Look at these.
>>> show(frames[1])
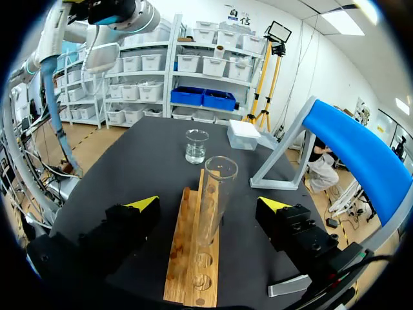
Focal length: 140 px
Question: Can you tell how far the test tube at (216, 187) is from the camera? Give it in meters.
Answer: 0.08 m

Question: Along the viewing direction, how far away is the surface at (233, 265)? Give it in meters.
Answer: 0.18 m

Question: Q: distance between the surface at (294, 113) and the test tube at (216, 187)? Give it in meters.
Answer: 2.80 m

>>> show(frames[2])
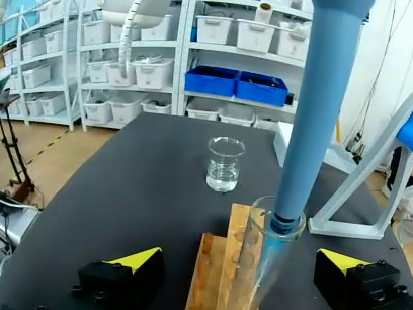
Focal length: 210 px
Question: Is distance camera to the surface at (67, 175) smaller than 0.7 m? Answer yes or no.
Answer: no

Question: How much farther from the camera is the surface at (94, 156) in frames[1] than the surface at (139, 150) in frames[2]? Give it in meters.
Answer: 0.85 m

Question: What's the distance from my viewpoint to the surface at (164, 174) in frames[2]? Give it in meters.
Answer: 0.42 m

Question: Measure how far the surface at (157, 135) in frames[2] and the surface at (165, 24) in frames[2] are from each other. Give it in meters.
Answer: 1.49 m

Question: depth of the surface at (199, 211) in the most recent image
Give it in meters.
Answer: 0.34 m

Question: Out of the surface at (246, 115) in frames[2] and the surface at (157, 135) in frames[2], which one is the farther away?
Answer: the surface at (246, 115) in frames[2]

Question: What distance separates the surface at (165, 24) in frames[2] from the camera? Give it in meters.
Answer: 1.57 m

